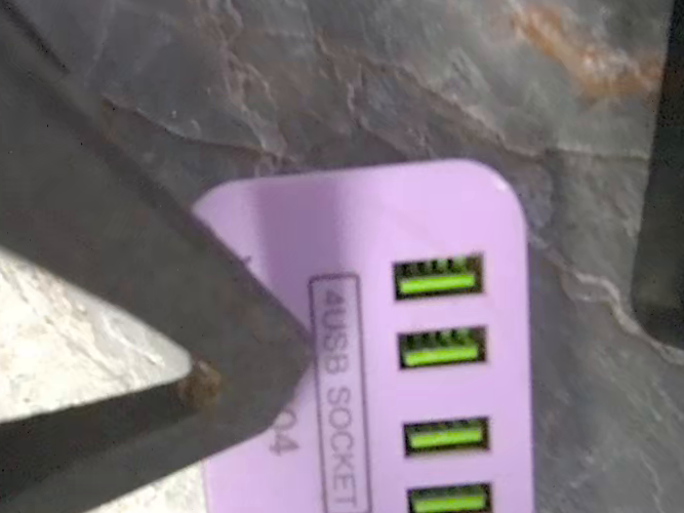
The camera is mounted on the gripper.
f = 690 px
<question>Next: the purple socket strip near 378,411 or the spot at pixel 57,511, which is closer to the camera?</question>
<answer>the spot at pixel 57,511</answer>
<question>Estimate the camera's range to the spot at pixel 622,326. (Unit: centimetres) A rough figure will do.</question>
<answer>13 cm</answer>
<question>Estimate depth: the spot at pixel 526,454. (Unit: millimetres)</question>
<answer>100 mm</answer>
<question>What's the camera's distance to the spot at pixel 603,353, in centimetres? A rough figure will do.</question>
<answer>13 cm</answer>
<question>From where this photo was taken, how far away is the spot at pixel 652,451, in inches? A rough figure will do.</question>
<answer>5 in</answer>
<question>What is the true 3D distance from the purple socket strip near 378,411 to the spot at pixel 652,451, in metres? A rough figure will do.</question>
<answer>0.07 m</answer>
